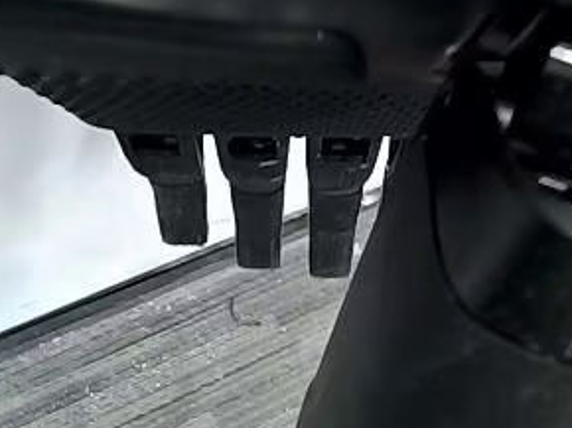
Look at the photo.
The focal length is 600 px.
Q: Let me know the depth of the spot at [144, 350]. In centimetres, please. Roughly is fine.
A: 55 centimetres.
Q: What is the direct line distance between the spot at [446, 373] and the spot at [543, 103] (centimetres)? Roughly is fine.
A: 3 centimetres.
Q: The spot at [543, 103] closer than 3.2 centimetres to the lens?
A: No.
